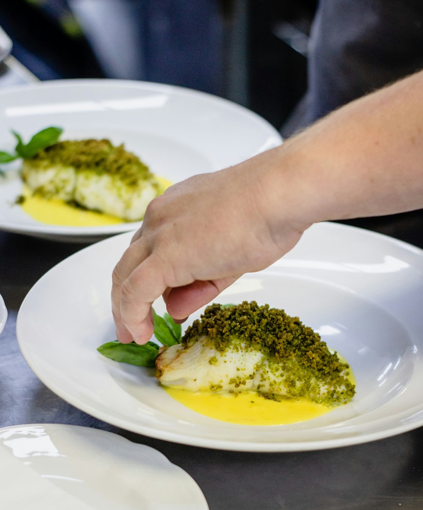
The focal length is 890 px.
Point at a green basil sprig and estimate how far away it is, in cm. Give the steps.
Position in the image: (145, 349)
Endpoints: (111, 359), (180, 327)
Span in pixels = sqrt((180 - 111)^2 + (359 - 327)^2) = 76 px
True span: about 4.7 cm
Distance = focal length * true span / span in pixels = 890 * 4.7 / 76 = 55.0 cm
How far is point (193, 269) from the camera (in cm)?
47.9
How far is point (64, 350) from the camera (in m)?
0.53
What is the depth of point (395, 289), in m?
0.61
